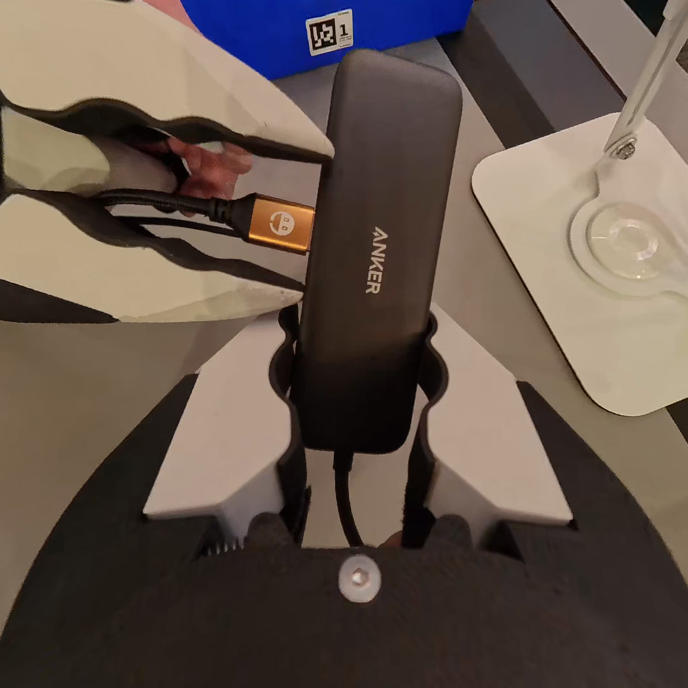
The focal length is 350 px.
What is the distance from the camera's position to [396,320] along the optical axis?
109 mm

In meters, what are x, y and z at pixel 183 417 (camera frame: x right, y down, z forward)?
(-0.036, 0.016, 0.082)

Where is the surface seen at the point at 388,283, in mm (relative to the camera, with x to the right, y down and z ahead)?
(14, -19, 107)

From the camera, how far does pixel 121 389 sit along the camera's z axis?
0.269m

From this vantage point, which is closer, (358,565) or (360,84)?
(358,565)

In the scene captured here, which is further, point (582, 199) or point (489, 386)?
point (582, 199)

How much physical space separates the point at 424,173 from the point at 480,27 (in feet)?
1.166

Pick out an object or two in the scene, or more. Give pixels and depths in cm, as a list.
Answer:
- black hub (386, 233): 10.5 cm
- tabletop (50, 393): 27.2 cm

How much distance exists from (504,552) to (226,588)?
1.78 inches

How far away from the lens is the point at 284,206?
4.12 inches

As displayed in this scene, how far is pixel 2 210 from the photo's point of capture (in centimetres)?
9.9

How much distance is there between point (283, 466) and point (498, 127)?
34.6 cm

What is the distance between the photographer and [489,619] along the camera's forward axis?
46 mm

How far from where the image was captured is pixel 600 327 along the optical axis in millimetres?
246

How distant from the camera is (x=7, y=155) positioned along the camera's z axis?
11.0 centimetres

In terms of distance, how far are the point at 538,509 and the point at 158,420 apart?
79 mm

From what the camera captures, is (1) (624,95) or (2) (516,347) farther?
(1) (624,95)

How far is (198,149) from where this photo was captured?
0.473ft
